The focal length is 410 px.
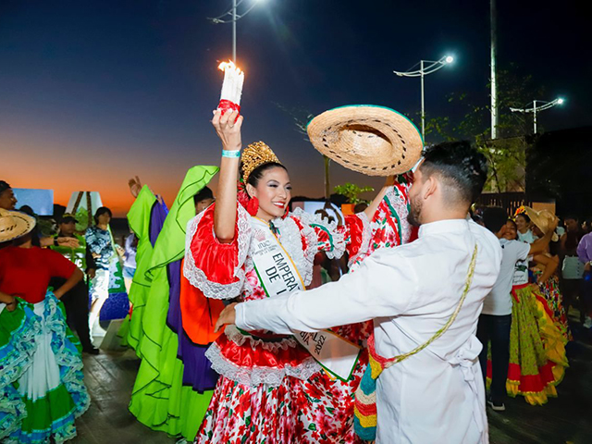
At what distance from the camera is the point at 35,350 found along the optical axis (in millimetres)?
3117

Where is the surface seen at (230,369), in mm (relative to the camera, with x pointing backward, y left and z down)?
(-2007, 321, 725)

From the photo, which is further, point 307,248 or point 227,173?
point 307,248

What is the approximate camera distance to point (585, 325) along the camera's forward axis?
754 centimetres

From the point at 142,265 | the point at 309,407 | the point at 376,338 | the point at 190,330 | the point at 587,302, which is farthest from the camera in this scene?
the point at 587,302

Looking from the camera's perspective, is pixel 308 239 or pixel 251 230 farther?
pixel 308 239

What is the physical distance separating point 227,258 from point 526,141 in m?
14.0

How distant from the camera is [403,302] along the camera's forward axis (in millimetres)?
1316

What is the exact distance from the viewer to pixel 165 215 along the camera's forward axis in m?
3.95

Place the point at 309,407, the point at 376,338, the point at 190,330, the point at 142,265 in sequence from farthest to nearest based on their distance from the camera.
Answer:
1. the point at 142,265
2. the point at 190,330
3. the point at 309,407
4. the point at 376,338

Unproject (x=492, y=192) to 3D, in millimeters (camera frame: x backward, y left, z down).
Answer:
(-14745, -7058, -1048)

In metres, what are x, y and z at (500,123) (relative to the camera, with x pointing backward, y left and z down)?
(-12.45, -6.21, -2.99)

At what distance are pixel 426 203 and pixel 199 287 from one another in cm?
99

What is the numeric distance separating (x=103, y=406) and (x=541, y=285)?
210 inches

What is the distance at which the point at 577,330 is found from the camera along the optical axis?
7253 millimetres

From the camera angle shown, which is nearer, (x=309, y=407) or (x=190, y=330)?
(x=309, y=407)

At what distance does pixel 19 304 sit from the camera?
10.2 ft

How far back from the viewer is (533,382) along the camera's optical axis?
432 centimetres

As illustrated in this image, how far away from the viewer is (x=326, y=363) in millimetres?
2142

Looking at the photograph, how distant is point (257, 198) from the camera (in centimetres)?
231

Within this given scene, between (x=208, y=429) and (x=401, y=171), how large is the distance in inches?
62.3

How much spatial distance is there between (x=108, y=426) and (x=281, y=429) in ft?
7.73

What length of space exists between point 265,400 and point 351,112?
1445mm
